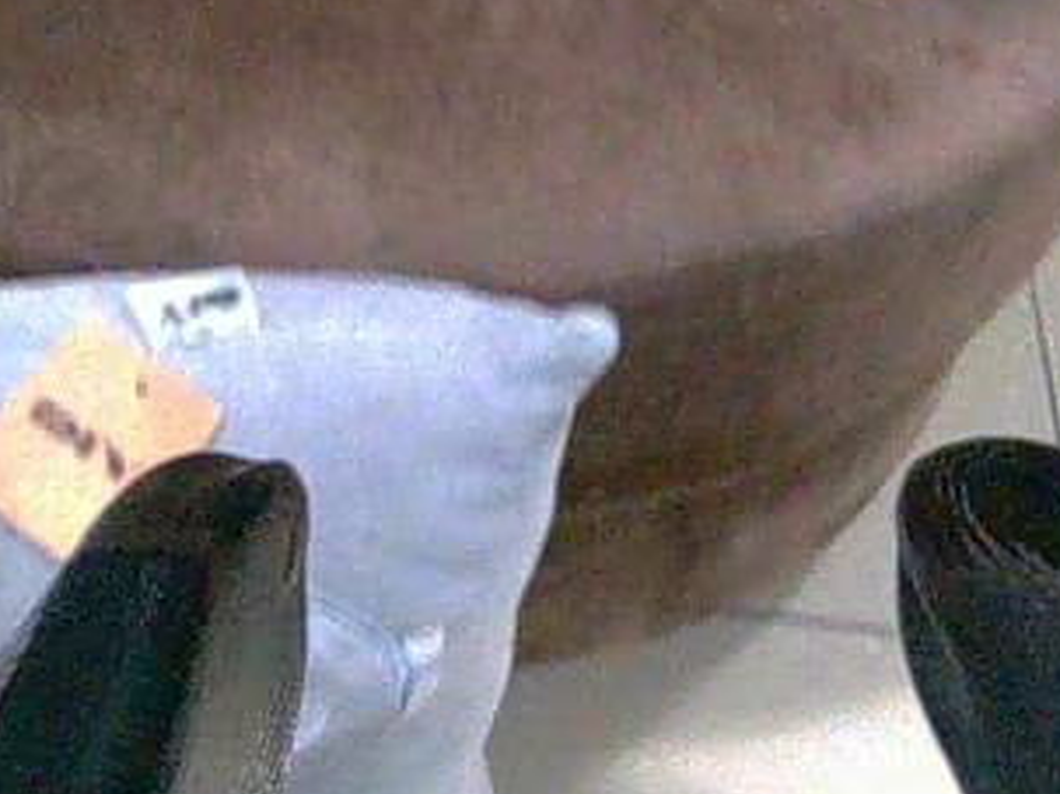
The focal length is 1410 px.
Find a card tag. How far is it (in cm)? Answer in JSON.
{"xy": [201, 306], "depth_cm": 34.0}
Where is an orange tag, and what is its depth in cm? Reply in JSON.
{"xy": [99, 410], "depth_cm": 33.1}
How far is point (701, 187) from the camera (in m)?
0.425
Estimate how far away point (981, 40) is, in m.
0.469
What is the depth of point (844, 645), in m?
0.744
